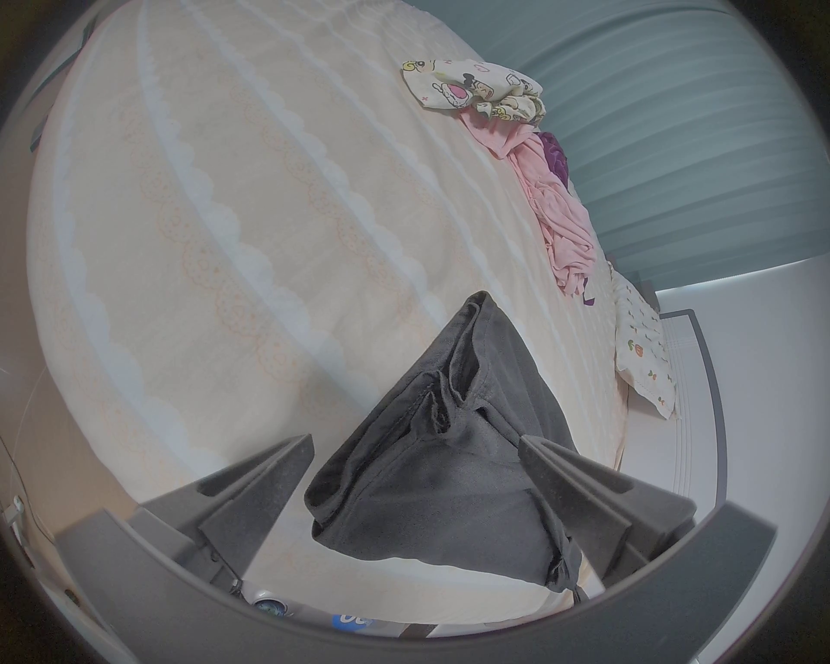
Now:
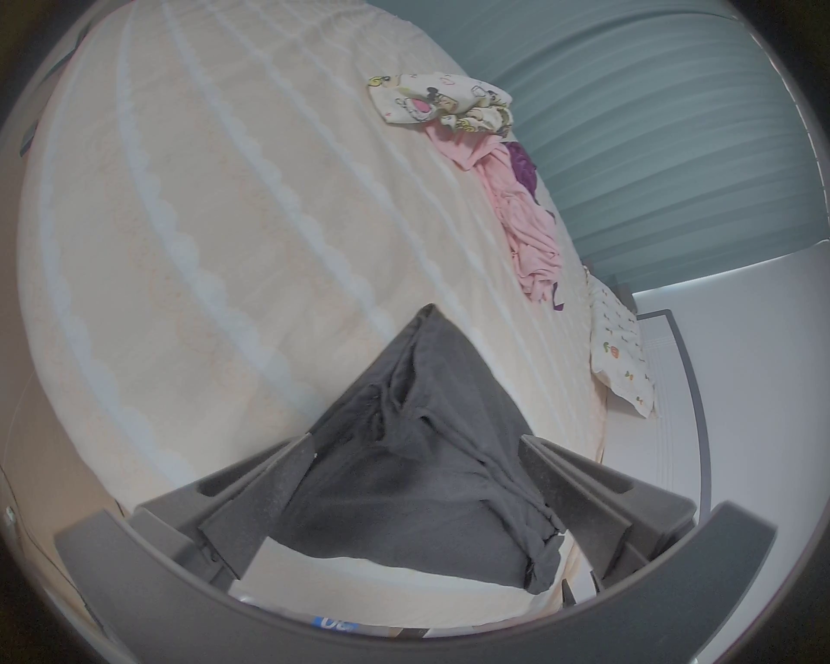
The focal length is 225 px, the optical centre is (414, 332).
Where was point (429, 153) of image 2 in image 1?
[466, 140]
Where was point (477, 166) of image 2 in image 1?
[511, 155]
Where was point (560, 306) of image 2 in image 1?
[591, 301]
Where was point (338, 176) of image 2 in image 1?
[384, 156]
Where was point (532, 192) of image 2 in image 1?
[565, 184]
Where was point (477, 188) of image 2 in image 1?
[511, 177]
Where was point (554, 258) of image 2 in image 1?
[589, 251]
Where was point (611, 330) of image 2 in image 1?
[635, 327]
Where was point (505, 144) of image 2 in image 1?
[537, 134]
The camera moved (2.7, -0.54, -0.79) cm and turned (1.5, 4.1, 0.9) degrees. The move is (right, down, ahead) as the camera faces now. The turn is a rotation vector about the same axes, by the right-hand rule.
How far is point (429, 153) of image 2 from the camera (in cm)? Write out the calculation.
Match in image 1: (466, 140)
Lens distortion: too large to triangulate
Estimated depth ≈ 25.5 cm
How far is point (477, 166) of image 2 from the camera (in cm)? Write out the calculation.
Match in image 1: (511, 155)
Lens distortion: too large to triangulate
Estimated depth ≈ 34.1 cm
